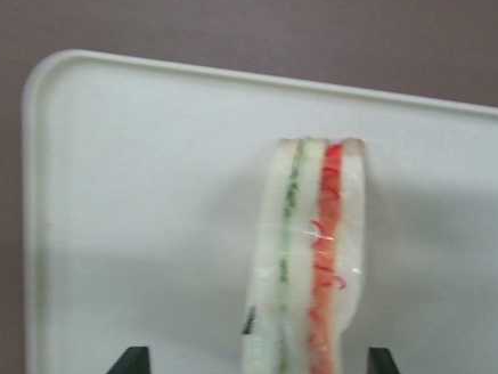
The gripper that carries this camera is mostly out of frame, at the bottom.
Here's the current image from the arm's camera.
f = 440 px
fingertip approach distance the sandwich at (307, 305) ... 0.04 m
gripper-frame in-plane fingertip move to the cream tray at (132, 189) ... left: 0.08 m, up: 0.05 m
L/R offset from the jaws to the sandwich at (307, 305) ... right: 0.02 m
